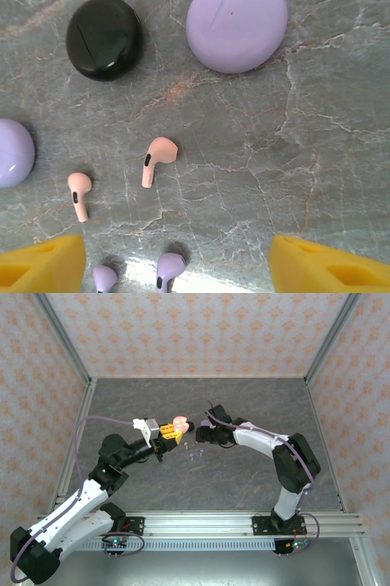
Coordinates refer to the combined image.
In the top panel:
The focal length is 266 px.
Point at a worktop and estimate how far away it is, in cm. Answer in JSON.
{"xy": [282, 163], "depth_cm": 13.7}
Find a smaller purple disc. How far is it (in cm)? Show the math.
Location: (3, 152)
Opposite edges: (3, 118), (3, 187)
Apparent size = 187 − 118 = 69 px
Actual size ≈ 4.8 cm
Distance = focal length × actual size / apparent size = 266 × 4.8 / 69 = 18.5 cm
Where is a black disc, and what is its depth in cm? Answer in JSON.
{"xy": [104, 37], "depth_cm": 15.0}
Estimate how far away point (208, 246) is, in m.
0.151
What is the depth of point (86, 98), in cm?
17.8
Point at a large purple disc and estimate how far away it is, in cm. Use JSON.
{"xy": [237, 26], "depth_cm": 12.4}
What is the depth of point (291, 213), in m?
0.136
